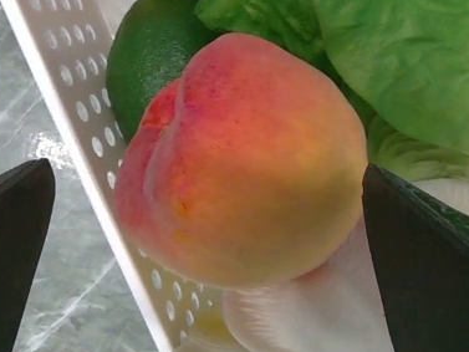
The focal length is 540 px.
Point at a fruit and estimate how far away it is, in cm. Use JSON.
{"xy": [239, 183], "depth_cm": 13.6}
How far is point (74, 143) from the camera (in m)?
0.20
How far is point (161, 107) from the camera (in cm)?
16.3
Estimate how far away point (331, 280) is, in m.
0.17
